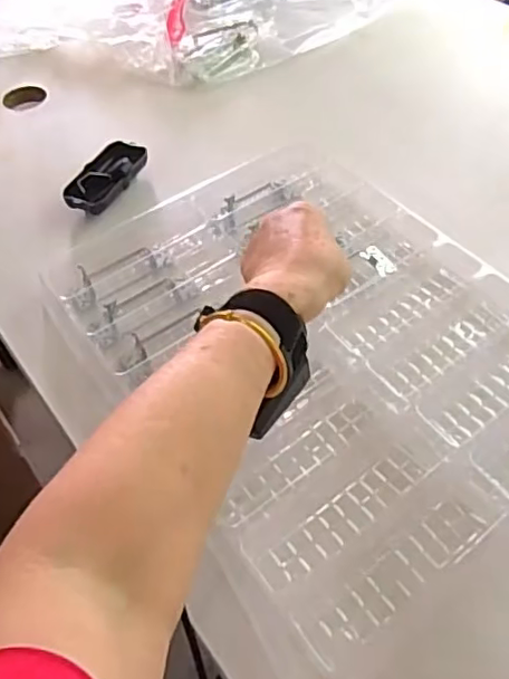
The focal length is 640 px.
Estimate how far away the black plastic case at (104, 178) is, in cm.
73.6
